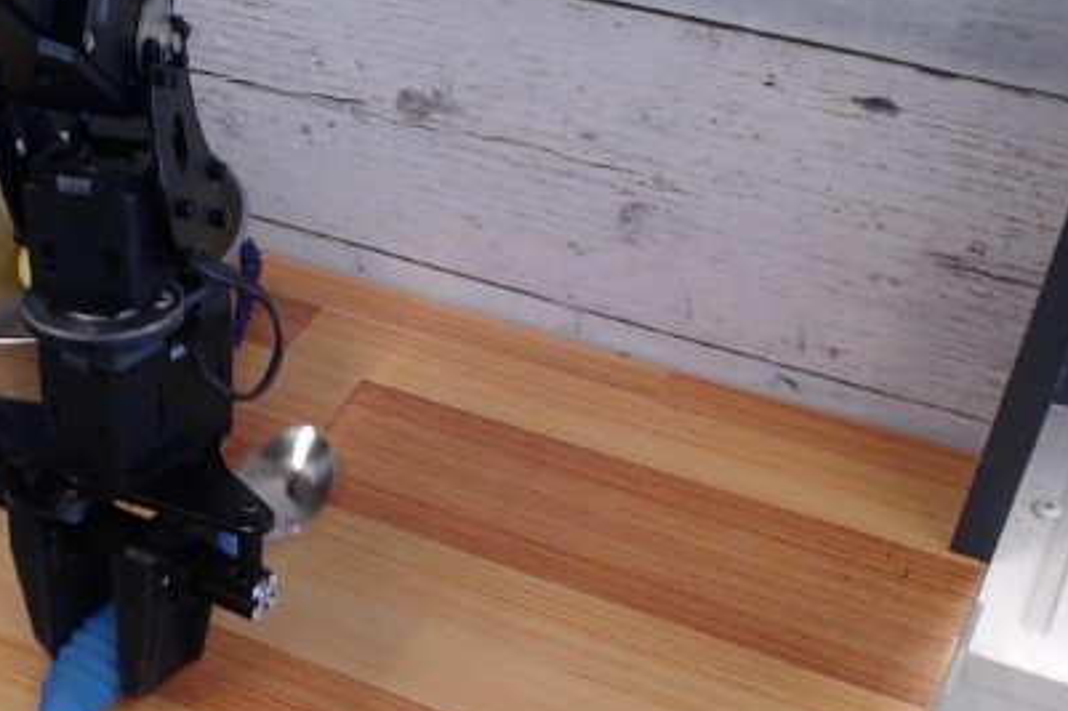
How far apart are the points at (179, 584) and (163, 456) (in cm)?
3.3
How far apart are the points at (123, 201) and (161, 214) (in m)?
0.015
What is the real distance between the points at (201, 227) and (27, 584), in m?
0.114
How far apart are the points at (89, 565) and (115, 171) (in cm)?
12.2
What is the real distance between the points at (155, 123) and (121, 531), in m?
0.112
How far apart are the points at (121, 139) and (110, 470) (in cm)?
8.0
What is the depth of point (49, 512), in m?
0.432
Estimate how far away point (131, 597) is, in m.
0.420
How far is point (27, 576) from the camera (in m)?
0.444
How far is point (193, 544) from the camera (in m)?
0.418
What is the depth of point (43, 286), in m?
0.388
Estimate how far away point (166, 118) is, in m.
0.360
